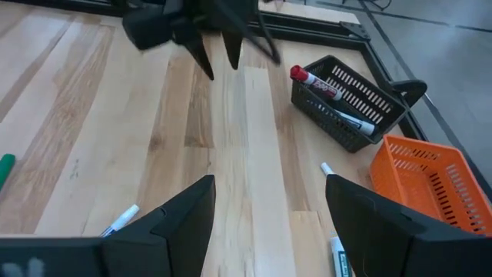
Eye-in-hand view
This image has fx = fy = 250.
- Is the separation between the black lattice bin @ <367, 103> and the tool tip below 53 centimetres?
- Yes.
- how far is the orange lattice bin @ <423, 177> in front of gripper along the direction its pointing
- 9.0 inches.
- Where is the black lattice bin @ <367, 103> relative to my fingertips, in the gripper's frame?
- Right 7.5 inches, then down 1.3 inches, then forward 12.3 inches.
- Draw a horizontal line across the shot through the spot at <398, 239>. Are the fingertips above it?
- Yes.
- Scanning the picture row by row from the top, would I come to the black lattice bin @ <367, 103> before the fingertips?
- Yes.
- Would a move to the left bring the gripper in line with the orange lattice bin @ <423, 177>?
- No.
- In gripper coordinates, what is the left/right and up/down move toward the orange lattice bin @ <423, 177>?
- Right 9.8 inches, then down 4.9 inches.
